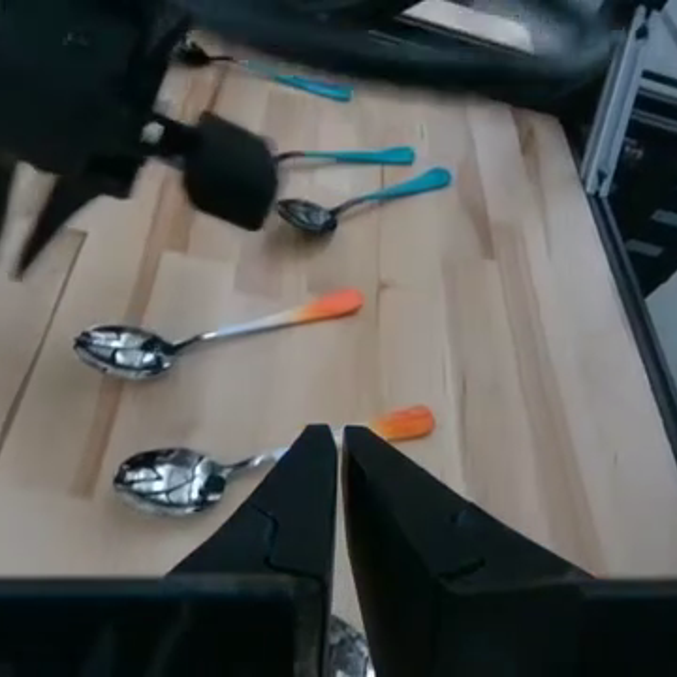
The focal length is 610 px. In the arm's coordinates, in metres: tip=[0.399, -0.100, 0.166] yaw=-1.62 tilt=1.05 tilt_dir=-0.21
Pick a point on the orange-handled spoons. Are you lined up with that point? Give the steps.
Orange-handled spoons: at (125, 350)
Where the gripper would land, going straight down: (197, 656)
Error right in the picture: about -0.050 m
Error up in the picture: about 0.126 m
Picture right, in the arm's axes = (cos(yaw), sin(yaw)) = (cos(-1.62), sin(-1.62)) = (-0.049, -0.999)
Picture up, in the arm's axes = (-sin(yaw), cos(yaw)) = (0.999, -0.049)
Move = error right * picture right + error up * picture up = -0.050 * (-0.049, -0.999) + 0.126 * (0.999, -0.049) = (0.128, 0.044) m
New position = tip + move = (0.399, -0.100) + (0.128, 0.044) = (0.527, -0.056) m
Distance to move = sqrt(0.128^2 + 0.044^2) = 0.135 m
Lined up (within 0.02 m)? 0.135 >= 0.02, so no
